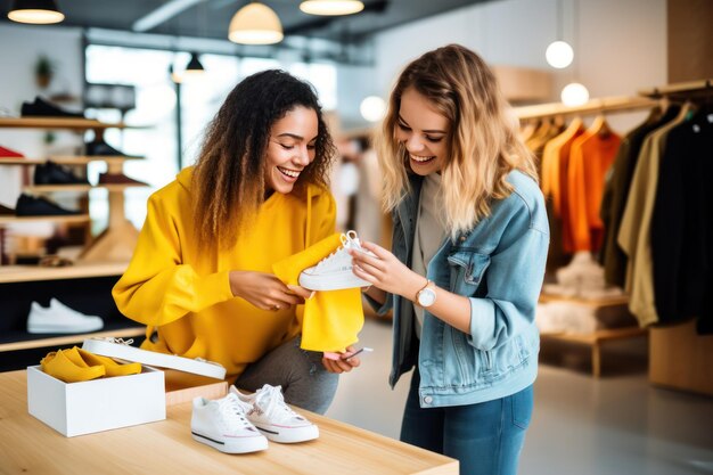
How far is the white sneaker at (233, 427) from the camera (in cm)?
171.9
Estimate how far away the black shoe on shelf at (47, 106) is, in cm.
452.0
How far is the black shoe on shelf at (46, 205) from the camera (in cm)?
438.3
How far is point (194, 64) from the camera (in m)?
6.016
